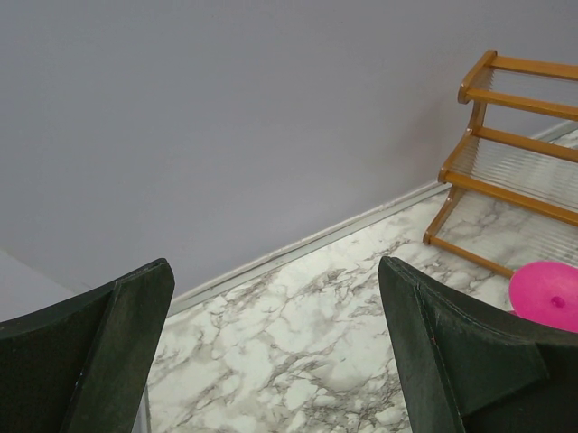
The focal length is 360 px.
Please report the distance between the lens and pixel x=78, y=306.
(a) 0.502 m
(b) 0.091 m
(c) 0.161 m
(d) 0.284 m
b
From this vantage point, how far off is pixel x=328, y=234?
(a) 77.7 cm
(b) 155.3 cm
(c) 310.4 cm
a
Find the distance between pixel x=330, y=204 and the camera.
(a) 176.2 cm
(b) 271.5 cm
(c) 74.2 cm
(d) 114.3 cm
c
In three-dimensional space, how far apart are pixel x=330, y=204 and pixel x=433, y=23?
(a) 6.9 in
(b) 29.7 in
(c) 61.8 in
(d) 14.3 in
d
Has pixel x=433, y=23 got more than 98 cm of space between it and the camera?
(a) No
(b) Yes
a
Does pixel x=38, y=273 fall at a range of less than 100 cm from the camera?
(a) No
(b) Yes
b
